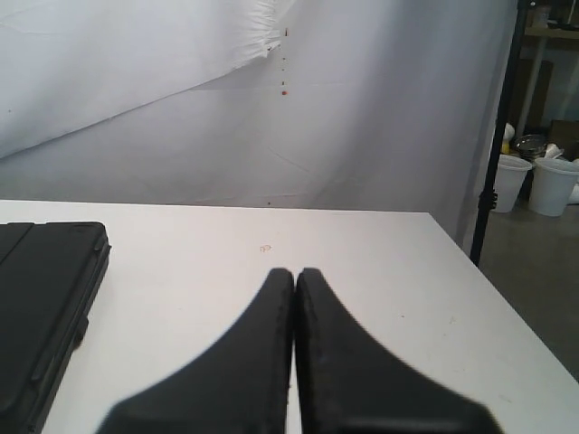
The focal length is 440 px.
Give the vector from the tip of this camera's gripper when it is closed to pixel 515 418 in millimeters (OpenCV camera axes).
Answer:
(185, 148, 250)

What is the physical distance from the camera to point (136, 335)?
0.42 metres

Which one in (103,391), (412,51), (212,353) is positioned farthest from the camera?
(412,51)

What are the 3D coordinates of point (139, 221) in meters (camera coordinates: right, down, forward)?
(-0.214, 0.033, 0.642)

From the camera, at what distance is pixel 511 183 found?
2715 millimetres

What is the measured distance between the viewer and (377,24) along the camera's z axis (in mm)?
903

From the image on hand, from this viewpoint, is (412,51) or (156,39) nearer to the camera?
(156,39)

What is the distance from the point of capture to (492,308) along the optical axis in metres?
0.51

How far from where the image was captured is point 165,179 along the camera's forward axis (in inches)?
38.27

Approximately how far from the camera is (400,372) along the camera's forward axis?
6.8cm

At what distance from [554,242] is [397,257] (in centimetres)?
221.3

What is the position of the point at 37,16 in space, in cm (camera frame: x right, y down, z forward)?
(-46.0, -33.3, 82.4)

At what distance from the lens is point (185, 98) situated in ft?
2.99

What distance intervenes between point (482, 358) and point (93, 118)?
2.654ft

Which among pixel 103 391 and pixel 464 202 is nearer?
pixel 103 391

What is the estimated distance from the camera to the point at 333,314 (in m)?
0.09

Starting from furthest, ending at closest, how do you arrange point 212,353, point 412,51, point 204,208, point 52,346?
1. point 412,51
2. point 204,208
3. point 52,346
4. point 212,353

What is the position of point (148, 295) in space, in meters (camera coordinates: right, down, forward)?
(-0.151, 0.105, 0.485)

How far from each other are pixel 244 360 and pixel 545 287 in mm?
2243

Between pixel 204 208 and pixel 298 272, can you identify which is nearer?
pixel 298 272

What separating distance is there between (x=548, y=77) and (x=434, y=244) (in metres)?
3.55

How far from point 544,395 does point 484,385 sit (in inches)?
2.01

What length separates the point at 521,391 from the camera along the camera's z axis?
0.40 meters

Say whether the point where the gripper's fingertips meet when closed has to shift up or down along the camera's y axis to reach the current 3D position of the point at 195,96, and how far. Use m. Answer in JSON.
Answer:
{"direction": "up", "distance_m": 0.242}

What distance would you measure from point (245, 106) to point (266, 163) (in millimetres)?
132

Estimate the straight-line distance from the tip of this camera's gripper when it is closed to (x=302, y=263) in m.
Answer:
0.46

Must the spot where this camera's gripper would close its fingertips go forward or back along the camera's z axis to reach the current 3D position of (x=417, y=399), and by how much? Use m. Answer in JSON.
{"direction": "back", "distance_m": 0.061}
